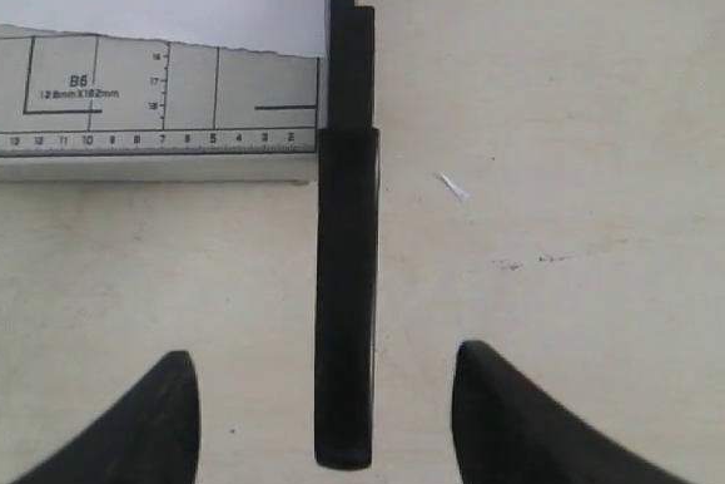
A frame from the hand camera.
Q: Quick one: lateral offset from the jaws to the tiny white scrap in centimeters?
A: right: 5.7 centimetres
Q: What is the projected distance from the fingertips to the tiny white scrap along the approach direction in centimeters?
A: around 15.1 centimetres
